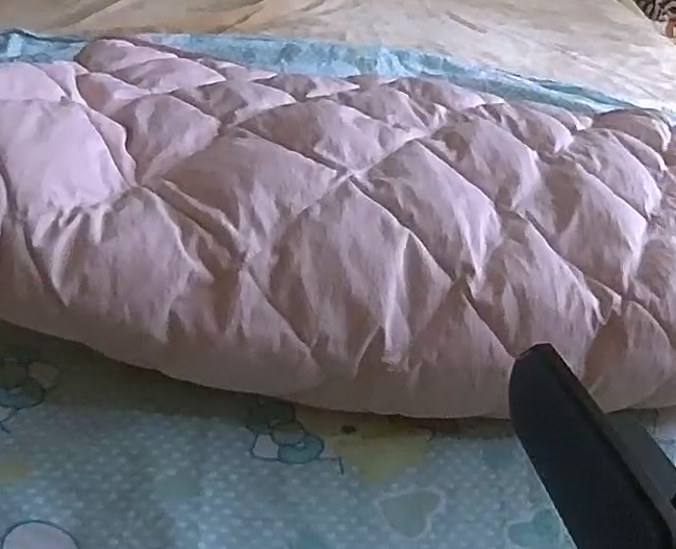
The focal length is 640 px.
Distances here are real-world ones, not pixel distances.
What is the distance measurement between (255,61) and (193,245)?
0.441m

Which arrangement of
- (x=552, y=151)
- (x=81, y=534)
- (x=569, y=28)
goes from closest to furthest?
1. (x=81, y=534)
2. (x=552, y=151)
3. (x=569, y=28)

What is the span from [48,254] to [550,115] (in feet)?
1.111

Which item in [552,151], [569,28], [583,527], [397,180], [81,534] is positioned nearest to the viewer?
[583,527]

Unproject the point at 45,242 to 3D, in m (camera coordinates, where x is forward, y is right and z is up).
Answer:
(0.219, -0.108, 0.010)

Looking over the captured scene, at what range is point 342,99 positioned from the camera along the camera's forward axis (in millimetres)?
371

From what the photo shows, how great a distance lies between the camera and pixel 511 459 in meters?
0.299

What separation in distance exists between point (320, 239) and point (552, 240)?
126 mm

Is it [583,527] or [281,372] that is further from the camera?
[281,372]

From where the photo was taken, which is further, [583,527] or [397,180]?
[397,180]

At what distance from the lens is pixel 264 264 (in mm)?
250

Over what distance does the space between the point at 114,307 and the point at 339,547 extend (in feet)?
0.444

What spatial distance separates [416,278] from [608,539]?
192 millimetres

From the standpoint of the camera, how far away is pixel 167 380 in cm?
30.3

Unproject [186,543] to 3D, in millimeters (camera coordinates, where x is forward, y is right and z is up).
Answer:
(240, -57, -112)

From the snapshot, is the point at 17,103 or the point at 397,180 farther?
the point at 397,180

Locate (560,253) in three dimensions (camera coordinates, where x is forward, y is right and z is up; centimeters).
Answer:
(30.6, 11.1, 0.8)

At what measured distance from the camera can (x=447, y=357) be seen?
26.7cm

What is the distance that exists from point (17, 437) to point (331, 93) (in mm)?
282

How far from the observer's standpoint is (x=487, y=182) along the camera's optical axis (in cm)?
32.8

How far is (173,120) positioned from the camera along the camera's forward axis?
0.308m

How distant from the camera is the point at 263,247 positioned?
9.92 inches

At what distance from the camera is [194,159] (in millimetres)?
282
